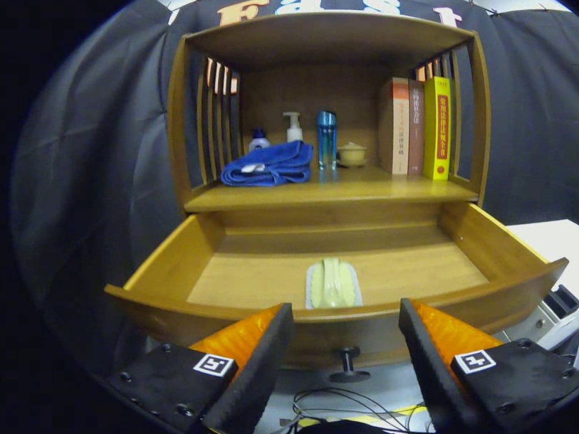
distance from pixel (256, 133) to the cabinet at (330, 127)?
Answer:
I get 0.22 m.
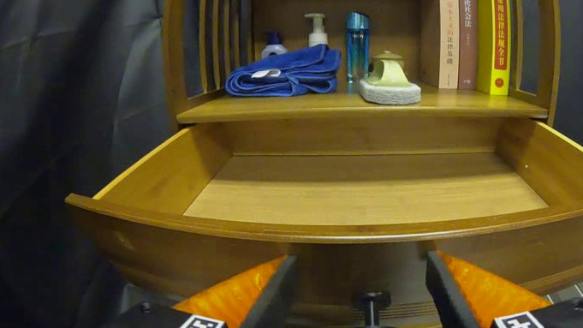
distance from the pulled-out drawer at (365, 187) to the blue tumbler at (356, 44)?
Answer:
I get 0.40 m.
